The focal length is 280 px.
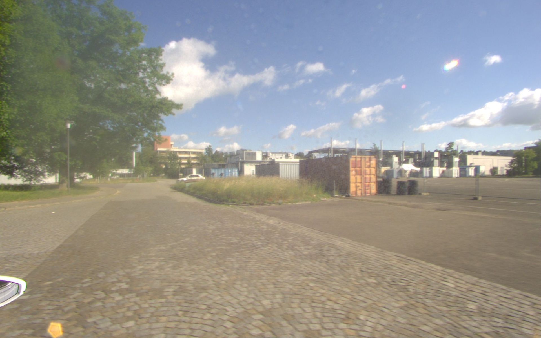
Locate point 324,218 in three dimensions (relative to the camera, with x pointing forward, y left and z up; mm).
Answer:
(9862, -1901, -1507)

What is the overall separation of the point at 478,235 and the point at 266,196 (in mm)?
9796

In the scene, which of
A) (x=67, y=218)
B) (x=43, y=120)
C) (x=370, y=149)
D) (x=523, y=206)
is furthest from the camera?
(x=370, y=149)

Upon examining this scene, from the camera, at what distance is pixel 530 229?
24.5 ft

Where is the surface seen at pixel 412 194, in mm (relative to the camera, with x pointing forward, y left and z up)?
(18345, -9380, -1283)

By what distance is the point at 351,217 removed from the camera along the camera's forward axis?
386 inches

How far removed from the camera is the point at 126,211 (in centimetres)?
1144

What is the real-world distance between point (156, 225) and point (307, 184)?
10852mm

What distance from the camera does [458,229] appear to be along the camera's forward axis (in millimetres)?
7586

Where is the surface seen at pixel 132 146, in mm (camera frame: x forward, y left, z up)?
(29165, 14631, 2858)

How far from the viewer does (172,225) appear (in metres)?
8.46

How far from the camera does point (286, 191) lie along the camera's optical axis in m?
15.7

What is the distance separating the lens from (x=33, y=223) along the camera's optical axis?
874cm

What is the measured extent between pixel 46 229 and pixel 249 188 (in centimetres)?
968

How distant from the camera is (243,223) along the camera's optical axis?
9.09 metres

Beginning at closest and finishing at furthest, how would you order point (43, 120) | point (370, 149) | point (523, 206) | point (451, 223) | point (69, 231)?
1. point (69, 231)
2. point (451, 223)
3. point (523, 206)
4. point (43, 120)
5. point (370, 149)

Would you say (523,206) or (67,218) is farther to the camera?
(523,206)

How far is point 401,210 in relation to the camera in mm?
11471

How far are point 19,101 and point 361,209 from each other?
54.5ft

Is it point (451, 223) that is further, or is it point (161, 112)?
point (161, 112)

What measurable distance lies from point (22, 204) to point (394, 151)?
237ft

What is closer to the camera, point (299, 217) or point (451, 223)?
point (451, 223)

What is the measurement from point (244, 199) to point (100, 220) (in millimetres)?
7510
